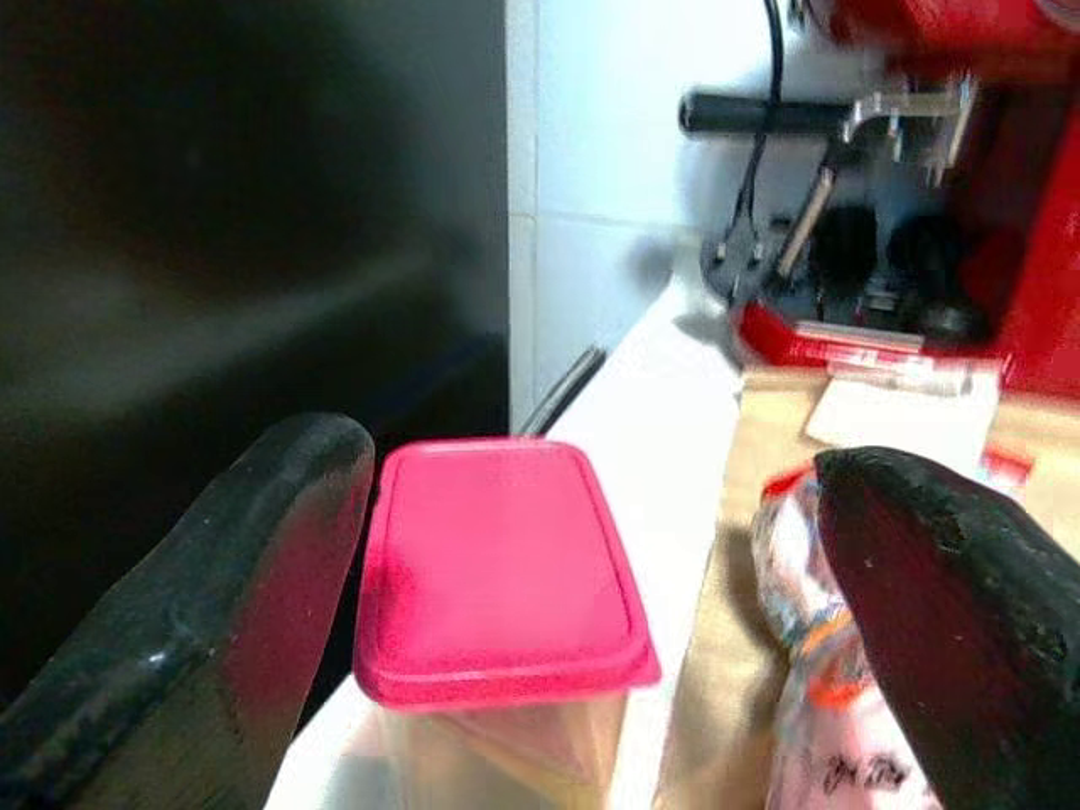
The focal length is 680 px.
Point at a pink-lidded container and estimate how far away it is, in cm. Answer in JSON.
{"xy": [503, 645], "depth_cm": 13.2}
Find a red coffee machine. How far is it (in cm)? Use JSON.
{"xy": [991, 68], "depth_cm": 31.2}
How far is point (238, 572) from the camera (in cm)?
6.2
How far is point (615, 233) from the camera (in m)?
0.619
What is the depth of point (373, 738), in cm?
18.3
